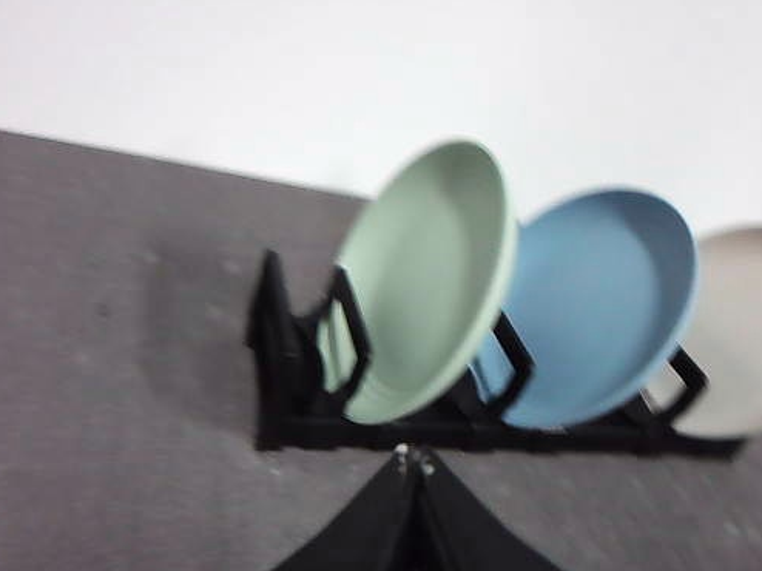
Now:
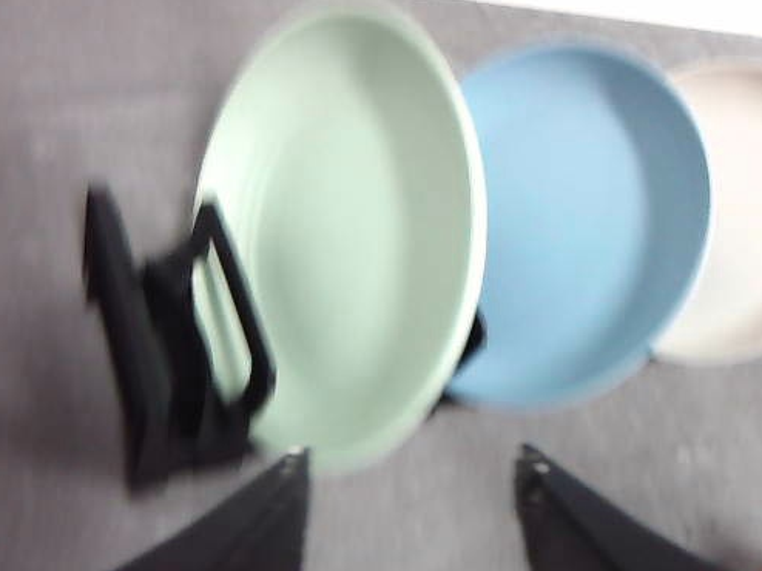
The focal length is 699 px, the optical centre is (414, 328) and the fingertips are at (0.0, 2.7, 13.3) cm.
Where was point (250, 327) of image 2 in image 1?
[358, 329]
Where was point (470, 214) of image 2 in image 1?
[502, 246]
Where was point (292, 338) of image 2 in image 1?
[385, 354]
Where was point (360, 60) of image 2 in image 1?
[451, 173]
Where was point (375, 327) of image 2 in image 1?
[439, 341]
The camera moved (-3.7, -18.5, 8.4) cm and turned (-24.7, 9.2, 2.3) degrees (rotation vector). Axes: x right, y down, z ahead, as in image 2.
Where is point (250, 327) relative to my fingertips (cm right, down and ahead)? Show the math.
In image 1: (358, 329)
Lens distortion: small
With the camera's turn undone = (358, 329) rotated by (24.7, -9.2, -2.3) degrees = (222, 8)
Parallax in y = 8 - 327 = -319 px
Pixels from centre = 8 - 328 = -320 px
Depth = (focal length * move down - pixels from centre * move ahead) / parallax = (699 * (-18.5) - (-320) * 8.4) / (-319) = (-12931.5 - (-2688)) / (-319) = -10243.5 / (-319) = 32.1 cm
Right of the camera = (x - centre x) * depth / focal length = (250 - 414) * 32.1 / 699 = -7.5 cm
Down from the camera = (y - centre y) * depth / focal length = (327 - 328) * 32.1 / 699 = 0.0 cm
Offset = (right, down, depth) - fingertips = (-7.5, 0.0, 32.1) - (0.0, 2.7, 13.3) = (-7.5, -2.7, 18.8) cm
Is that point where the fingertips would close? no
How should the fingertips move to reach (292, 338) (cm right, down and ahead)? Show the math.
In image 1: (385, 354)
Lens distortion: small
With the camera's turn undone = (385, 354) rotated by (24.7, -9.2, -2.3) degrees = (256, 38)
Parallax in y = 38 - 338 = -300 px
Pixels from centre = 38 - 328 = -290 px
Depth = (focal length * move down - pixels from centre * move ahead) / parallax = (699 * (-18.5) - (-290) * 8.4) / (-300) = (-12931.5 - (-2436)) / (-300) = -10495.5 / (-300) = 35.0 cm
Right of the camera = (x - centre x) * depth / focal length = (292 - 414) * 35.0 / 699 = -6.1 cm
Down from the camera = (y - centre y) * depth / focal length = (338 - 328) * 35.0 / 699 = 0.5 cm
Offset = (right, down, depth) - fingertips = (-6.1, 0.5, 35.0) - (0.0, 2.7, 13.3) = (-6.1, -2.2, 21.7) cm
Is that point where the fingertips would close? no
